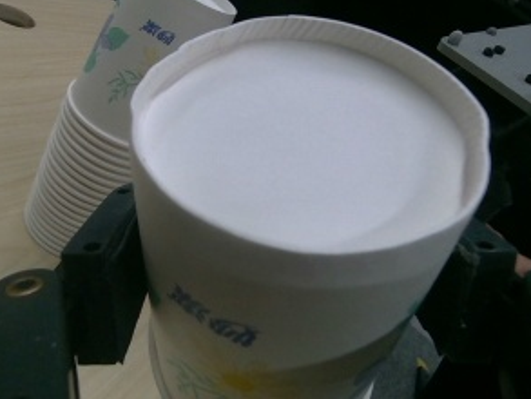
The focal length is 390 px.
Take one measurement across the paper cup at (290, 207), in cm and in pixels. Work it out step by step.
Physical size: about 5.1 cm
Opposite edges: (138, 207), (475, 207)
Size in pixels = 475 - 138 = 337 px
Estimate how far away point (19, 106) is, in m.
0.338
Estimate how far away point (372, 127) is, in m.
0.070
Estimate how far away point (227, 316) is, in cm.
6.2
